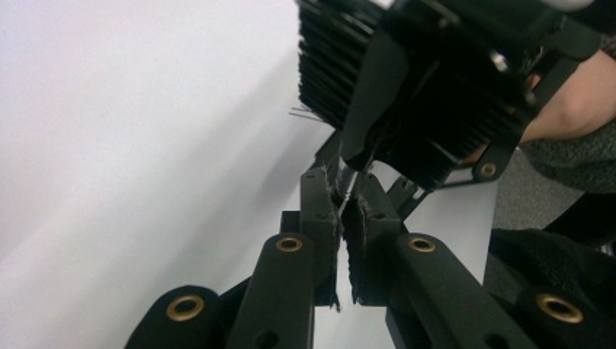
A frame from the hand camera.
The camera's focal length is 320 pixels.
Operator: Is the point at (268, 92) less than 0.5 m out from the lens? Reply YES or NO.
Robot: YES.
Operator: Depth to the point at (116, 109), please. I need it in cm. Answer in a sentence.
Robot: Looking through the camera, the point at (116, 109) is about 23.3 cm away.
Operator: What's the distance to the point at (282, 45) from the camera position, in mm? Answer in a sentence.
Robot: The distance from the camera to the point at (282, 45) is 312 mm.
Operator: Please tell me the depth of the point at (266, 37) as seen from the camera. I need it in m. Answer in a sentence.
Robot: The z-distance from the camera to the point at (266, 37) is 0.313 m.
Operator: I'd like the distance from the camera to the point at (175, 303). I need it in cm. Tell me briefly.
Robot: The point at (175, 303) sits 5.7 cm from the camera.
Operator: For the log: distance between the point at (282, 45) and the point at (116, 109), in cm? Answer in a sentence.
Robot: In the real scene, the point at (282, 45) and the point at (116, 109) are separated by 16.2 cm, point to point.
